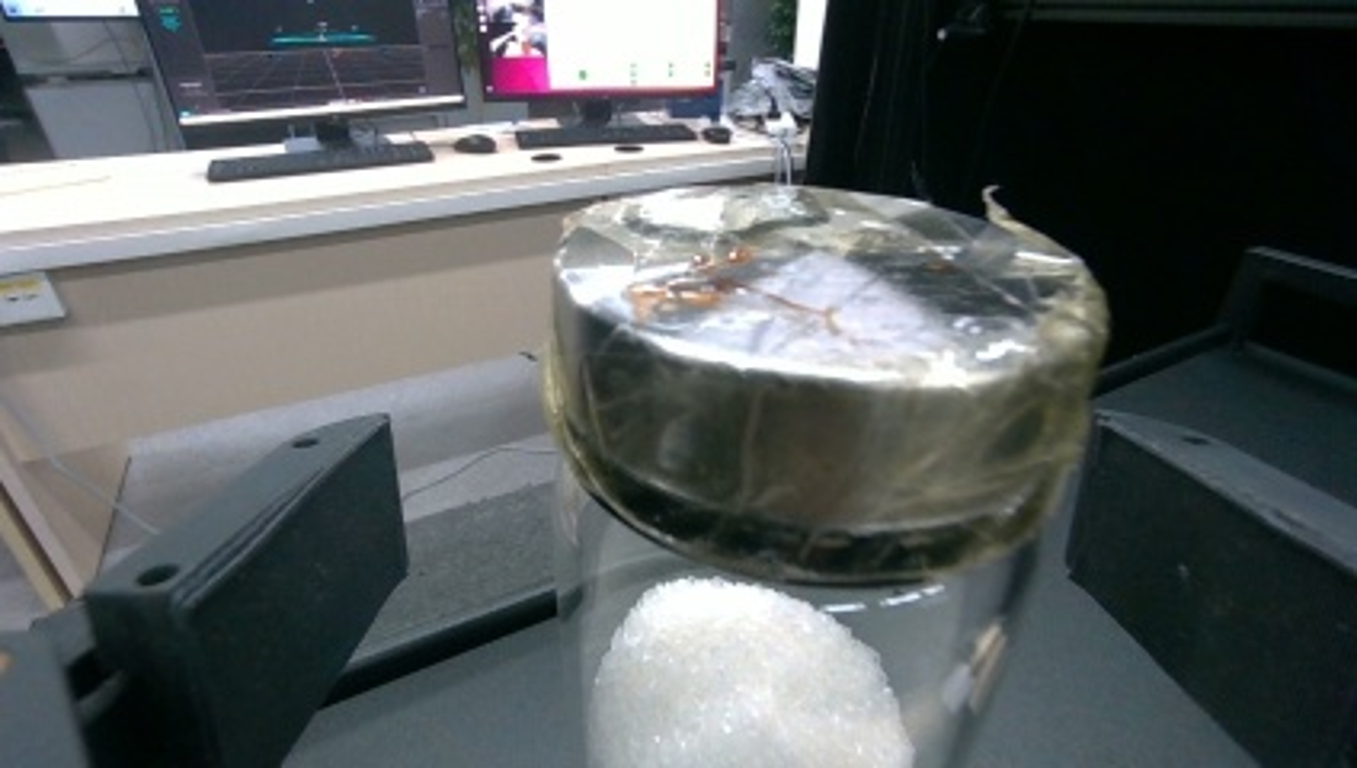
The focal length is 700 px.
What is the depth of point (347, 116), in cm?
166.5
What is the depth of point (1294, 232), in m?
0.891
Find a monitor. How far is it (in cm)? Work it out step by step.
Pixel: (590, 52)
Endpoints: (481, 60), (718, 60)
Apparent size = 718 − 481 = 237 px
Physical size ≈ 60.5 cm
Distance from the camera = focal length × physical size ÷ apparent size = 700 × 60.5 ÷ 237 = 178.7 cm
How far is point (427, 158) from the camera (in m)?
1.565
